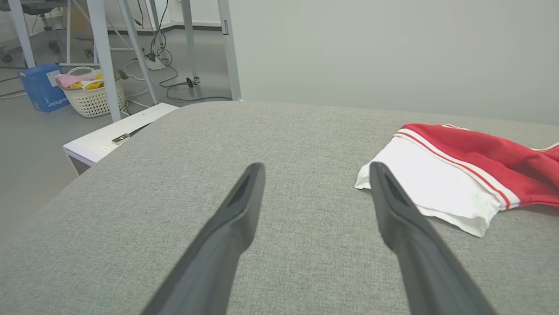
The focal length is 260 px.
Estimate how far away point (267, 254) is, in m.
0.217
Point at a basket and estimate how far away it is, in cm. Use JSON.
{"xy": [88, 100], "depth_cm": 111.3}
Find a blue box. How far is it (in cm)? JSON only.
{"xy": [38, 77], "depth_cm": 112.7}
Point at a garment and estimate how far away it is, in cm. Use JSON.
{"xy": [471, 174], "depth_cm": 27.5}
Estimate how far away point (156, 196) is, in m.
0.272
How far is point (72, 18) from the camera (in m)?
1.810
